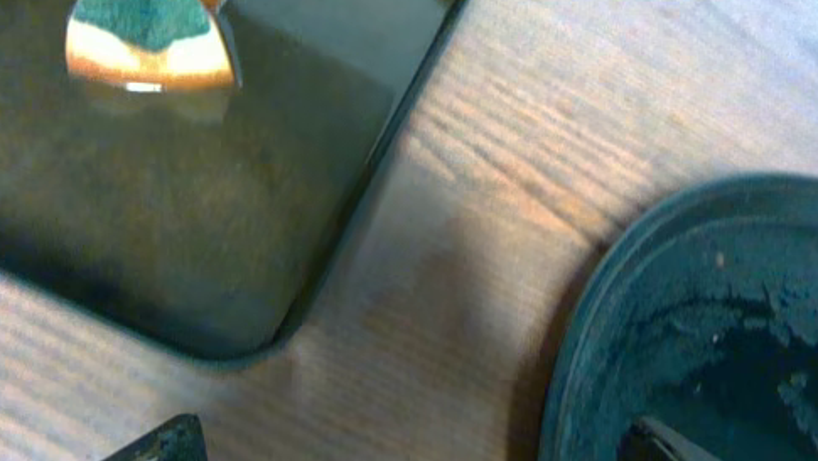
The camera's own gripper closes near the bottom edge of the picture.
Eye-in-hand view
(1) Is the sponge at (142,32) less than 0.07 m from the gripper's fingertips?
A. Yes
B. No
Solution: B. No
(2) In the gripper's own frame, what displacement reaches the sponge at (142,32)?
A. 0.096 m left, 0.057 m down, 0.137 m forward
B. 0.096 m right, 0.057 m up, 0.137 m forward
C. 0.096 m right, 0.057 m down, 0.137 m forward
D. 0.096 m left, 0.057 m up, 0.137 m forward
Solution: D. 0.096 m left, 0.057 m up, 0.137 m forward
